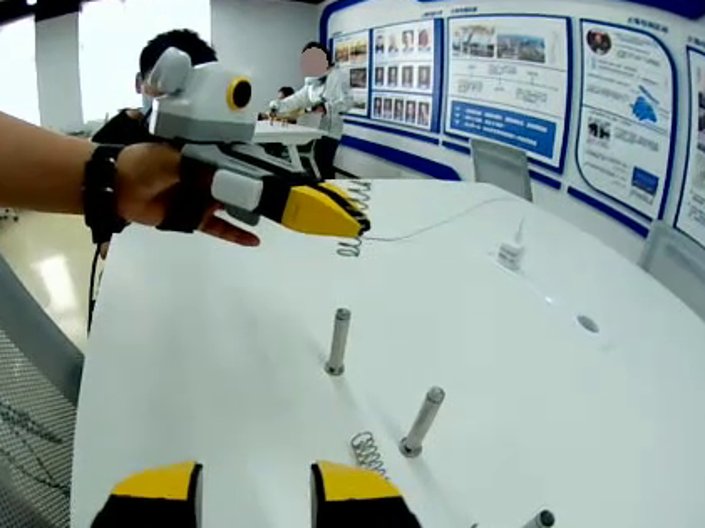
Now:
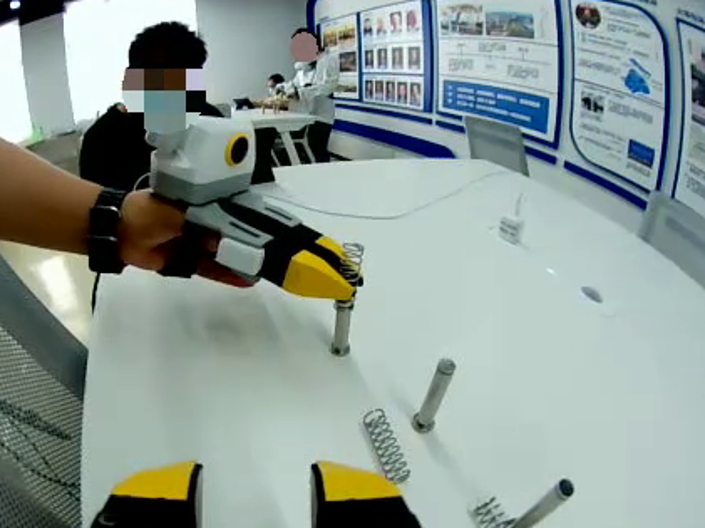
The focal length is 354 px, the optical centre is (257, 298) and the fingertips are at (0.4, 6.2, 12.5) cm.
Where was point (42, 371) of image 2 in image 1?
[38, 375]
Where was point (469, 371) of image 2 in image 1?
[458, 398]
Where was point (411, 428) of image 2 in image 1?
[398, 452]
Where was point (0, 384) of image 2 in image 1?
out of view
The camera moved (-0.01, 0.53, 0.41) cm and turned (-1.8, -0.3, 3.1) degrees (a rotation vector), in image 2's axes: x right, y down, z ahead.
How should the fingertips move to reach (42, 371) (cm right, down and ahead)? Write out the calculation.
Same point in image 1: (38, 375)
Lens distortion: too large to triangulate
Estimated depth ≈ 26.4 cm
Right of the camera ≈ -18.8 cm
Down from the camera ≈ 6.4 cm
From the fingertips = (right, down, depth) - fingertips = (-18.8, 6.4, 26.4) - (0.4, 6.2, 12.5) = (-19.2, 0.2, 13.9) cm
Is that point where the fingertips would close? no
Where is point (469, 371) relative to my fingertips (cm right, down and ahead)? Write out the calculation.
Same point in image 1: (458, 398)
Lens distortion: too large to triangulate
Estimated depth ≈ 24.8 cm
Right of the camera ≈ 17.4 cm
Down from the camera ≈ 5.9 cm
From the fingertips = (right, down, depth) - fingertips = (17.4, 5.9, 24.8) - (0.4, 6.2, 12.5) = (17.0, -0.3, 12.3) cm
Is that point where the fingertips would close? no
